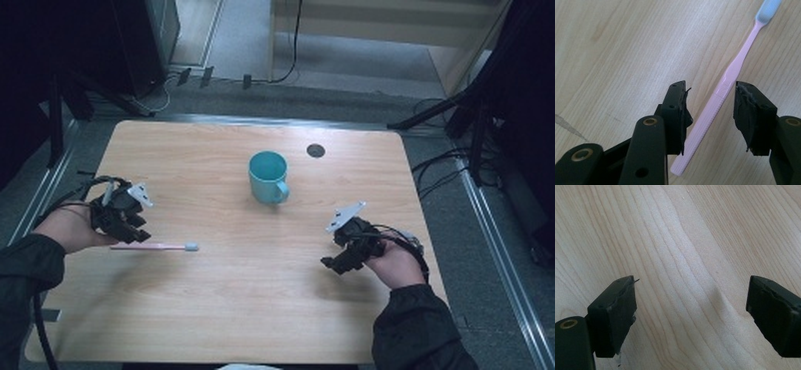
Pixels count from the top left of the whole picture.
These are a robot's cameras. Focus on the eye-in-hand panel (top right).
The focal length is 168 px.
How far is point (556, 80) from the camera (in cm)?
16.2
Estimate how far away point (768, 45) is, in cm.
14.9
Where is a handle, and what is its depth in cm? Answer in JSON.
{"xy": [712, 109], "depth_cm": 15.4}
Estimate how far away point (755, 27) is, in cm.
14.8
